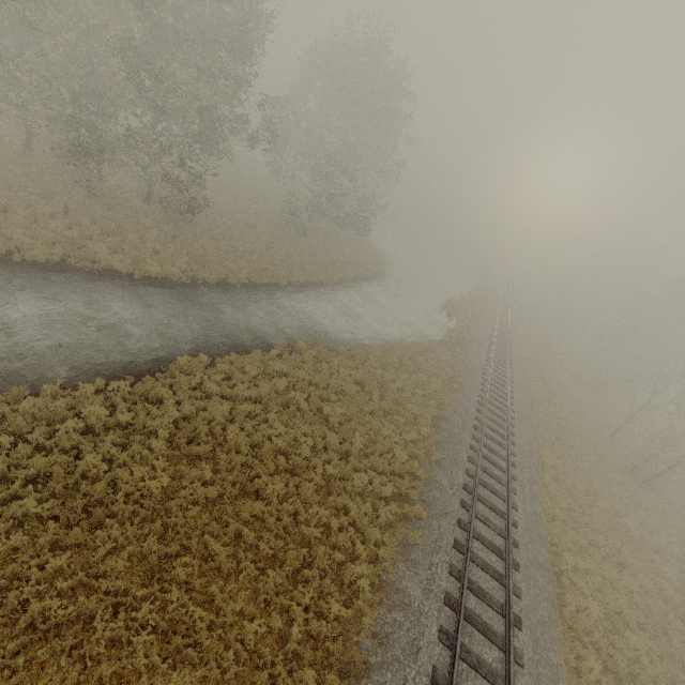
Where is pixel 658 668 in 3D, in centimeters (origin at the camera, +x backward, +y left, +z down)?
(-1139, -1052, 1084)

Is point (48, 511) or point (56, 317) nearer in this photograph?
point (48, 511)

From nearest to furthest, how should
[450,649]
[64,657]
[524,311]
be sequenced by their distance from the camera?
[64,657] < [450,649] < [524,311]

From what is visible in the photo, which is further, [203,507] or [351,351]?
[351,351]

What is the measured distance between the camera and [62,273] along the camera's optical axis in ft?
48.9

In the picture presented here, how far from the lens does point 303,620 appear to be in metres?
8.57

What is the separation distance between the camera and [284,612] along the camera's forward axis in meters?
8.27

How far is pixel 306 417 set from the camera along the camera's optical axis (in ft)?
46.5

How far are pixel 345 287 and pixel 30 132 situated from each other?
22.8 metres

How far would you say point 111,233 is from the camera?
1908 centimetres

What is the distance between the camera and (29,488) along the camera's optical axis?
8016 millimetres

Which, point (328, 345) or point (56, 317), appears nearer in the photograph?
point (56, 317)

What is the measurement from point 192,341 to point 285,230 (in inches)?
838

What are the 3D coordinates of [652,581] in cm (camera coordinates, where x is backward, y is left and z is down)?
(-1567, -1418, 1095)

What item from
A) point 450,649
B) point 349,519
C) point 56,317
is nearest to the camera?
point 450,649

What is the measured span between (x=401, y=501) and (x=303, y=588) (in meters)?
4.99

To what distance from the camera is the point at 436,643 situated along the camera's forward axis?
8.83m

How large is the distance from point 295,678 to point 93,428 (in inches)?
325
